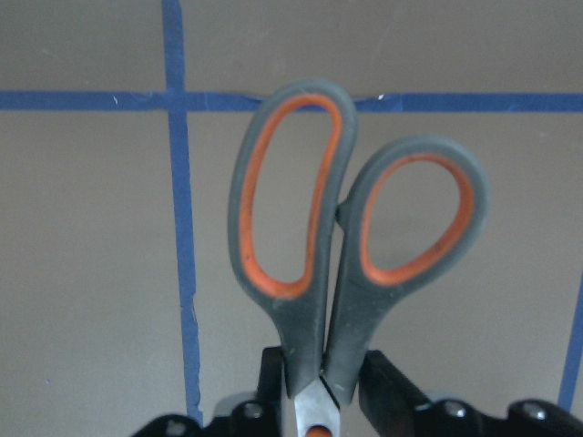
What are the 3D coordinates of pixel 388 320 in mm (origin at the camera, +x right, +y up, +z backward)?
(58, -61, -257)

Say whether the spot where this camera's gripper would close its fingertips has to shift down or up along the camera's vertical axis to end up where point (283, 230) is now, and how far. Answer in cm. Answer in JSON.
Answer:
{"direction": "up", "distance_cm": 5.2}

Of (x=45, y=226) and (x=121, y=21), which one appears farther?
(x=45, y=226)

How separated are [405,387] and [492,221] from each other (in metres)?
0.151

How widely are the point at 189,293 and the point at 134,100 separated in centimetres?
11.2

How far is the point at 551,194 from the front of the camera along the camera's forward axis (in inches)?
9.44

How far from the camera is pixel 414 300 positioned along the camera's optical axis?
0.254 m

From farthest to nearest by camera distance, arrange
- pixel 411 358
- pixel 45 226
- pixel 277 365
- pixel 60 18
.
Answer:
pixel 411 358 → pixel 45 226 → pixel 60 18 → pixel 277 365

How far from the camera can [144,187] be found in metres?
0.232

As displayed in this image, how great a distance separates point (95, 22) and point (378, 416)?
21.9 centimetres

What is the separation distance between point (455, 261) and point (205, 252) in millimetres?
141

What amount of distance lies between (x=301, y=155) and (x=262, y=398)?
140 millimetres

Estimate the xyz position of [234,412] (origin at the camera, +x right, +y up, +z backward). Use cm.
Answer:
(-1.5, -5.1, -11.2)

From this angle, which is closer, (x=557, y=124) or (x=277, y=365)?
(x=277, y=365)

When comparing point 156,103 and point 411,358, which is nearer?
point 156,103

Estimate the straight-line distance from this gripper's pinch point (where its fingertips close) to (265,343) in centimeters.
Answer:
10.4

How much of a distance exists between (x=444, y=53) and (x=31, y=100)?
21.6 cm

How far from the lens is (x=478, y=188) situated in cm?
23.3

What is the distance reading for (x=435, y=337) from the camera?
0.855 ft

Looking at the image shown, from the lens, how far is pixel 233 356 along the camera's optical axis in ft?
0.854

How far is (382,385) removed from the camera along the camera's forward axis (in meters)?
0.132

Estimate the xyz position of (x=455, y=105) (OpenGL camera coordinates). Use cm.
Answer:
(8.7, 6.2, -22.6)

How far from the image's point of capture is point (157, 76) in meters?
0.218

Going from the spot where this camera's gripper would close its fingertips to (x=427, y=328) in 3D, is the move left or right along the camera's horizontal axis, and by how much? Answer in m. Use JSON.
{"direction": "right", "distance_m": 0.070}

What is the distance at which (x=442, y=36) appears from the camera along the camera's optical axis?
0.713ft

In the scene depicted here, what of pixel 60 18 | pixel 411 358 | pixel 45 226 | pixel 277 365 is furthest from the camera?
pixel 411 358

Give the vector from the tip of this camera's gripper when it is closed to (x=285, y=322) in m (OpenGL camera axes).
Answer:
(-0.015, 0.023, 0.018)
